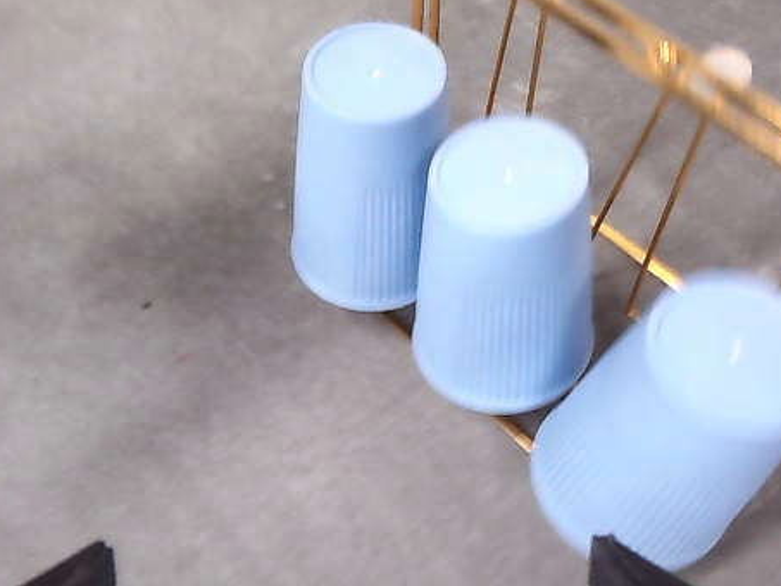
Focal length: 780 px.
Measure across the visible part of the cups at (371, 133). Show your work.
Physical size ≈ 12.7 cm
Edges: (359, 311), (379, 20)
Size in pixels = √((379 − 359)² + (311 − 20)²) = 292 px
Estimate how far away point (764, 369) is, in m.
0.232
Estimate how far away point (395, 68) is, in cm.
30.3
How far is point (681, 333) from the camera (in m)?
0.239
